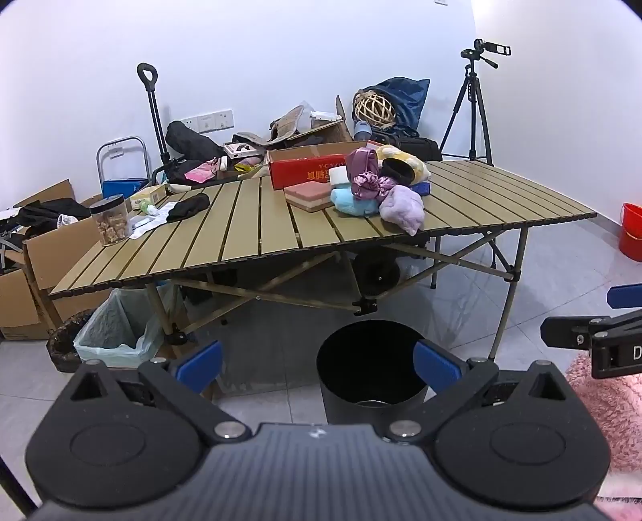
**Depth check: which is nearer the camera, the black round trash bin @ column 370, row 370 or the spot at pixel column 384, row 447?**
the spot at pixel column 384, row 447

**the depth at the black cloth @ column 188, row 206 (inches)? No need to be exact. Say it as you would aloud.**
twenty-four inches

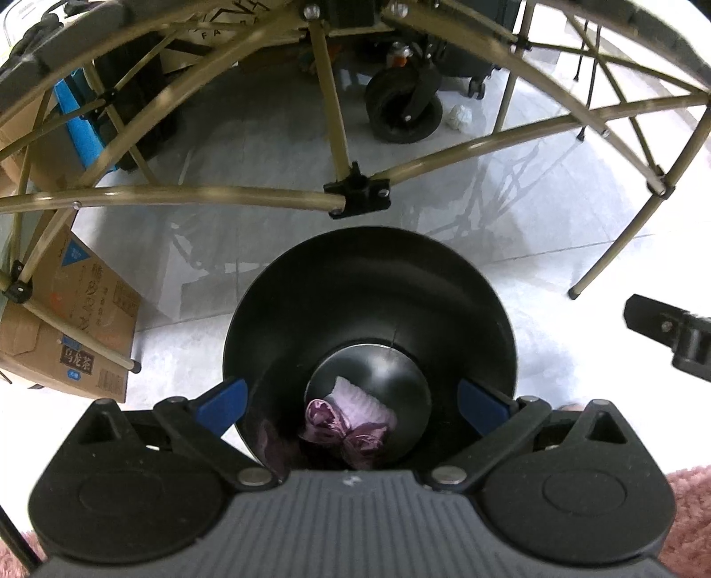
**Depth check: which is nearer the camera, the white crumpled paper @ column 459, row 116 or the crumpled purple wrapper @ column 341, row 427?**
the crumpled purple wrapper

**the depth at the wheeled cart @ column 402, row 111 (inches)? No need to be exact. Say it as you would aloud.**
twenty-five inches

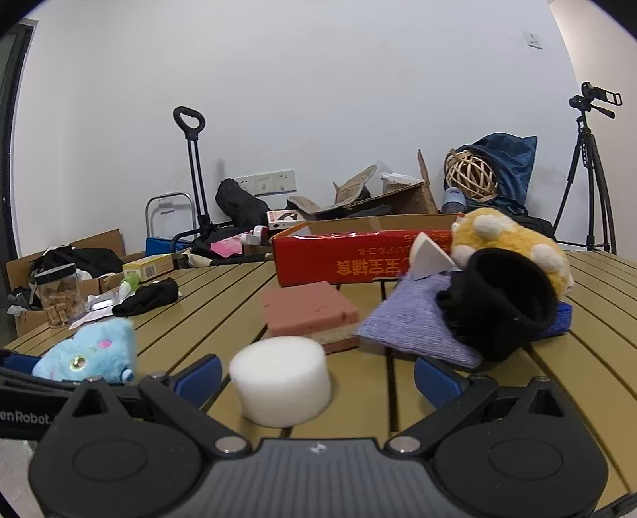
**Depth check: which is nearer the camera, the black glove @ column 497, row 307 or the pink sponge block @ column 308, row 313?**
the black glove

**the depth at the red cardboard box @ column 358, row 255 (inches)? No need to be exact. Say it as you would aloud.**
fifteen inches

